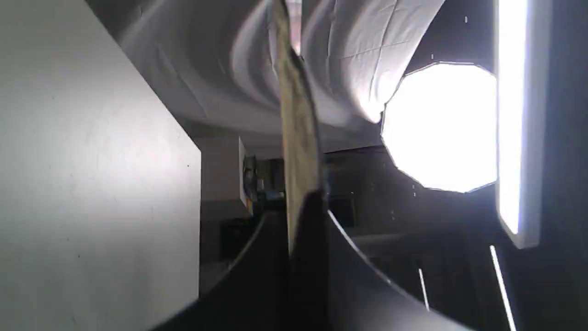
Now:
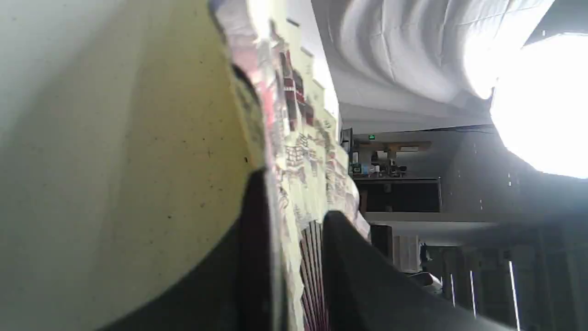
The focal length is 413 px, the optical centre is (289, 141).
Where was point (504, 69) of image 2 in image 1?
[390, 95]
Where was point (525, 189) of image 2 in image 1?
[427, 199]
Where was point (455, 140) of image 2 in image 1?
[364, 158]
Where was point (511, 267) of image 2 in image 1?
[421, 273]
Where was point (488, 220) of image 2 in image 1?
[398, 231]
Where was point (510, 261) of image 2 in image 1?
[419, 268]
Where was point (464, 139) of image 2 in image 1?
[371, 157]
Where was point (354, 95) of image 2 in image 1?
[256, 125]
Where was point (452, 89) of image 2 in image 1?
[345, 115]
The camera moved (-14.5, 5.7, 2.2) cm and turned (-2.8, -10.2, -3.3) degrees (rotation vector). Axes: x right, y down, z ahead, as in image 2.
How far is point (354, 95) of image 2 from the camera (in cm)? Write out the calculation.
In image 1: (256, 125)
Lens distortion: small
With the camera's turn undone = (256, 125) rotated by (2.8, 10.2, 3.3) degrees = (331, 105)
Parallax in x = 331 - 354 = -23 px
Pixels from centre = 331 - 289 = 42 px
Depth = (focal length * move right - pixels from centre * move ahead) / parallax = (413 * (-14.5) - 42 * 2.2) / (-23) = (-5988.5 - 92.4) / (-23) = -6080.9 / (-23) = 264.4 cm
